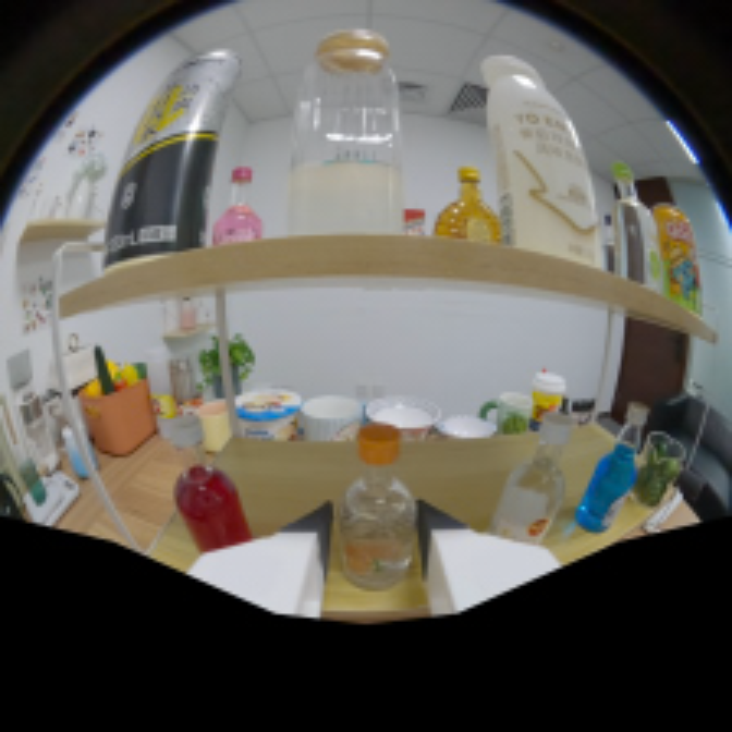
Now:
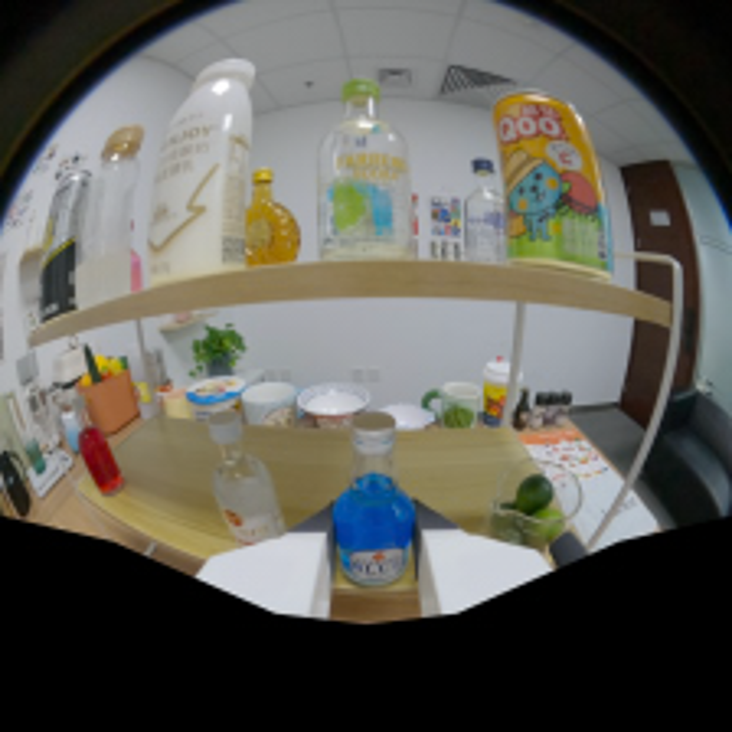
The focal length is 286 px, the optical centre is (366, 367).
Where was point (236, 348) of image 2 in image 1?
[246, 360]
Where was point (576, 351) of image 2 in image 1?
[571, 364]
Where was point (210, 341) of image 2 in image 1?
[219, 352]
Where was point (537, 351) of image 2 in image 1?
[535, 365]
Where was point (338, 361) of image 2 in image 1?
[342, 376]
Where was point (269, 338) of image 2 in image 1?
[271, 351]
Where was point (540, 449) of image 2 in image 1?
hidden
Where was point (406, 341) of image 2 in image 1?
[411, 356]
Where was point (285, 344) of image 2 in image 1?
[288, 358]
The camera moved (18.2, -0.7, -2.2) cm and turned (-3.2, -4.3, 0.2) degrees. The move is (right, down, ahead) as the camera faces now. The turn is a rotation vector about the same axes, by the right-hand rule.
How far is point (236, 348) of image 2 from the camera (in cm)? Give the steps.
In image 1: (246, 360)
Lens distortion: too large to triangulate
Estimated depth ≈ 135.8 cm
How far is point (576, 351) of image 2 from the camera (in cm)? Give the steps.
In image 1: (571, 364)
Lens distortion: too large to triangulate
Estimated depth ≈ 189.9 cm
